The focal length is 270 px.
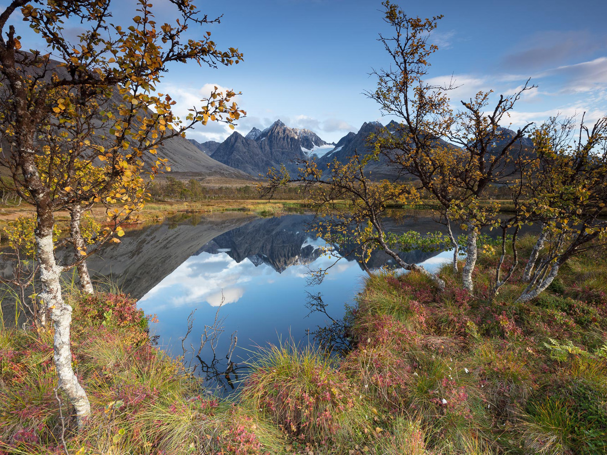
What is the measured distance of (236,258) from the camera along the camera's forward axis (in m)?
29.8

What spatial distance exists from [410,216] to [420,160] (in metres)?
53.0

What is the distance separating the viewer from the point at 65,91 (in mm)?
3976

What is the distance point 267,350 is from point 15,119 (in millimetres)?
9221

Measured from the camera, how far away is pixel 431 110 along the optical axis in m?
9.86

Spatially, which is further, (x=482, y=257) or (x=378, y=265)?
(x=378, y=265)

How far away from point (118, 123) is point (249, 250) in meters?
32.0

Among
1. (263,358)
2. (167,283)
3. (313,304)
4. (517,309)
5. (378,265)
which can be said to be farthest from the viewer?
(378,265)

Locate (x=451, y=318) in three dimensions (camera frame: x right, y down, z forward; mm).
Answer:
(5232, 3245, 9366)

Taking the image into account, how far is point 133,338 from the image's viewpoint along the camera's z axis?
332 inches

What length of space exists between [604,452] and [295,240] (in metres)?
35.6

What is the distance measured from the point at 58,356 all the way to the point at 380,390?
635 cm

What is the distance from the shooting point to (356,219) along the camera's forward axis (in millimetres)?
12226

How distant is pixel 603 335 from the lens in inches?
304

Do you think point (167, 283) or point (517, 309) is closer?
point (517, 309)

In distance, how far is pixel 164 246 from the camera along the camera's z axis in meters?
34.2

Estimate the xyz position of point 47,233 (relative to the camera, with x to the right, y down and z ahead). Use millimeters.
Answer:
(-3488, 89, 3649)

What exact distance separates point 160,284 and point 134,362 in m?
14.7

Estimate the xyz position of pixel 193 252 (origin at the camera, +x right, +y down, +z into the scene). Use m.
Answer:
(-13.12, 3.07, 31.92)

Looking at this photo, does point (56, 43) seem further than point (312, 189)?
No

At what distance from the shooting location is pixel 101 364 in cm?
635

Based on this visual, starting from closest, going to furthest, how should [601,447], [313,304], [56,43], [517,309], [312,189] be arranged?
1. [56,43]
2. [601,447]
3. [517,309]
4. [312,189]
5. [313,304]

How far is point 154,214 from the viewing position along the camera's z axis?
62.9m
